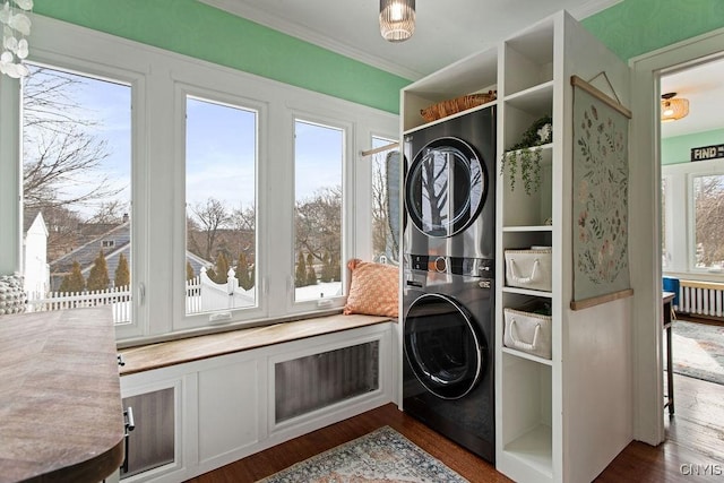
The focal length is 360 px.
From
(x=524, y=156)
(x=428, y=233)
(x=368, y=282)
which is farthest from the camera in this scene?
(x=368, y=282)

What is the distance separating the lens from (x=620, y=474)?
1.88m

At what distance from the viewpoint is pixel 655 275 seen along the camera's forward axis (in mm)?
2115

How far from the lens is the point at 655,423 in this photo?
2127 millimetres

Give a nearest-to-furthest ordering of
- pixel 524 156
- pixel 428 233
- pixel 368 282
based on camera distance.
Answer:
pixel 524 156, pixel 428 233, pixel 368 282

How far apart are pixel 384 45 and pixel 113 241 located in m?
2.34

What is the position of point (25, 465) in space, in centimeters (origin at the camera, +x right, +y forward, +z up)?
(-42, 45, -28)

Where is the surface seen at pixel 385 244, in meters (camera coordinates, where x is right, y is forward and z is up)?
(0.20, 3.18, -0.03)

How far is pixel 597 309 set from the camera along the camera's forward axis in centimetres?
188

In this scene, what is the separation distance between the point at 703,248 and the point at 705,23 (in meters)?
4.89

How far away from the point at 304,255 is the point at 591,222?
1.84 m

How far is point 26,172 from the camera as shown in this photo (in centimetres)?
183

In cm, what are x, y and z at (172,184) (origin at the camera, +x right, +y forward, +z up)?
(-113, 217, 34)

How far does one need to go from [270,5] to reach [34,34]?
128 centimetres

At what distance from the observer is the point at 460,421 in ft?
7.04

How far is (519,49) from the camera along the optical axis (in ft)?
6.43

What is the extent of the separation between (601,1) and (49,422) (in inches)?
123

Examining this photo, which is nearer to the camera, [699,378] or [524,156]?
[524,156]

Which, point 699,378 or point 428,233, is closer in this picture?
point 428,233

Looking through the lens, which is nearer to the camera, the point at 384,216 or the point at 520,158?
the point at 520,158

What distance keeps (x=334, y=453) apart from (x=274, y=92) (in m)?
2.34

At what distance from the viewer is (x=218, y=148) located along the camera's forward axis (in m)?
2.38

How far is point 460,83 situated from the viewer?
2.40 metres
